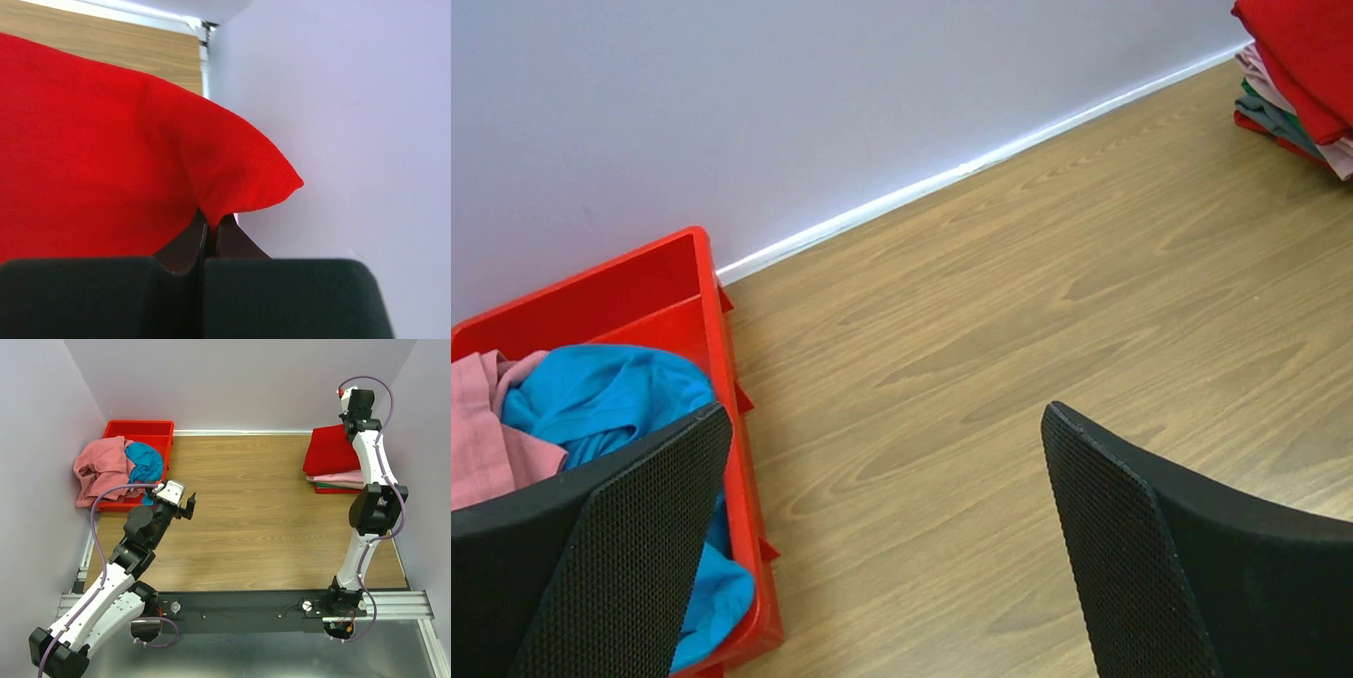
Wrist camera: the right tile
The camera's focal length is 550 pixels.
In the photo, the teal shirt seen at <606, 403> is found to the left of the gripper.
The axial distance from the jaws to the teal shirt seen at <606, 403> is 14.4 cm.
